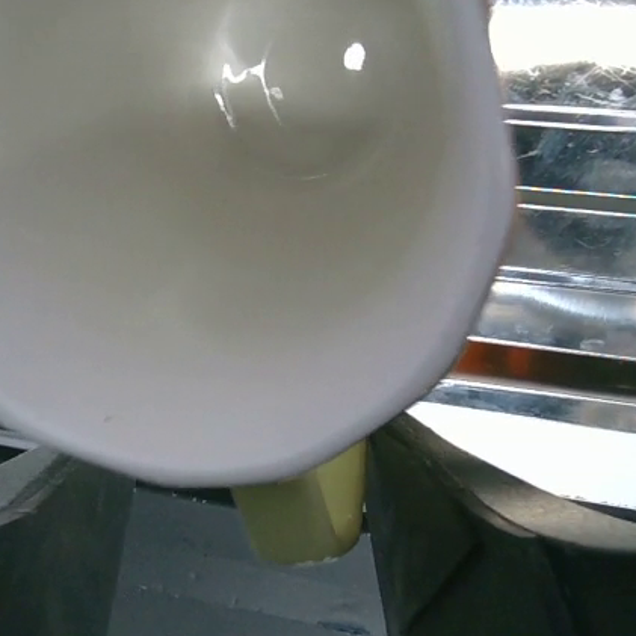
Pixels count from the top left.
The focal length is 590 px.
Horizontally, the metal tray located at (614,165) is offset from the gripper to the right.
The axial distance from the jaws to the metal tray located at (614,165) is 49 mm.
